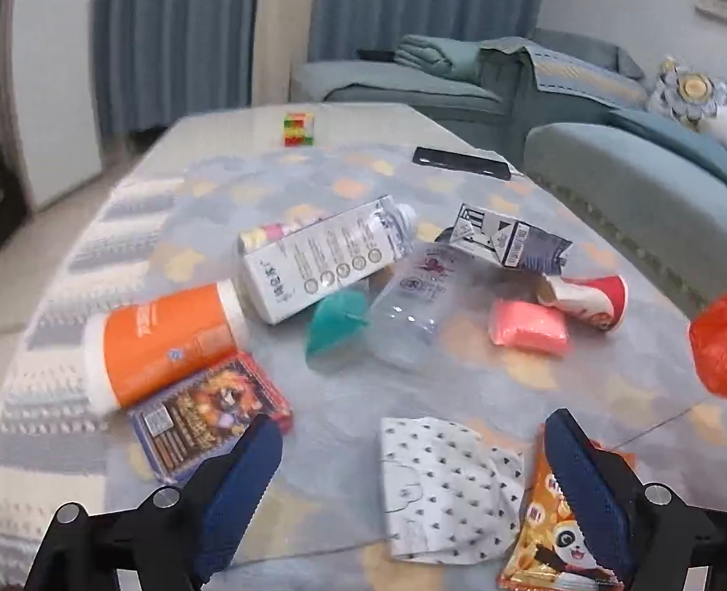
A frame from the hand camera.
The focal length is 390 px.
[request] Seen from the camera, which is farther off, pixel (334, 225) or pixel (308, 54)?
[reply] pixel (308, 54)
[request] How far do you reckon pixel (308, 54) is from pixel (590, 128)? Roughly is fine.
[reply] approx. 1589mm
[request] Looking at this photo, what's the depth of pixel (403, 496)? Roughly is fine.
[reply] approx. 176mm
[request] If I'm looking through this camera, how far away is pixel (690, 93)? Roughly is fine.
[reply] approx. 939mm
